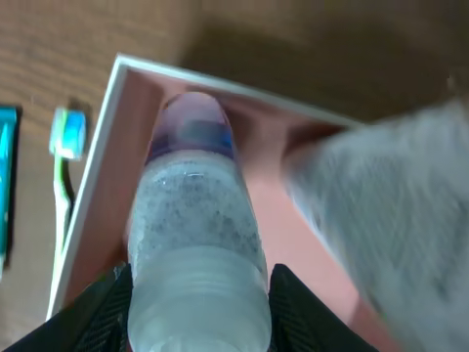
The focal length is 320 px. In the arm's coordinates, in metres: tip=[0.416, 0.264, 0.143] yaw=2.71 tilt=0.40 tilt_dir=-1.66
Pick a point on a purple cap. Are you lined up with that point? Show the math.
Purple cap: at (194, 235)
Spot straight below the gripper: (195, 291)
Offset right in the image ~ 0.002 m
Offset up in the image ~ 0.021 m
Image right, in the arm's axes = (cos(yaw), sin(yaw)) = (cos(2.71), sin(2.71)) = (-0.908, 0.418)
Image up, in the arm's axes = (-sin(yaw), cos(yaw)) = (-0.418, -0.908)
Move = offset right * image right + offset up * image up = 0.002 * (-0.908, 0.418) + 0.021 * (-0.418, -0.908) = (-0.011, -0.018) m
Goal = tip + move = (0.416, 0.264) + (-0.011, -0.018) = (0.405, 0.246) m
Length of the move = sqrt((-0.011)**2 + (-0.018)**2) = 0.021 m
Lined up (within 0.02 m)? 0.021 >= 0.02, so no
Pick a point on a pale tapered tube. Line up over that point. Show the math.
Pale tapered tube: at (196, 215)
Spot straight below the gripper: (195, 291)
Offset right in the image ~ 0.002 m
Offset up in the image ~ 0.025 m
Image right, in the arm's axes = (cos(yaw), sin(yaw)) = (cos(2.71), sin(2.71)) = (-0.908, 0.418)
Image up, in the arm's axes = (-sin(yaw), cos(yaw)) = (-0.418, -0.908)
Move = offset right * image right + offset up * image up = 0.002 * (-0.908, 0.418) + 0.025 * (-0.418, -0.908) = (-0.012, -0.022) m
Goal = tip + move = (0.416, 0.264) + (-0.012, -0.022) = (0.404, 0.242) m
Length of the move = sqrt((-0.012)**2 + (-0.022)**2) = 0.025 m
Lined up already (within 0.02 m)? 0.025 >= 0.02, so no
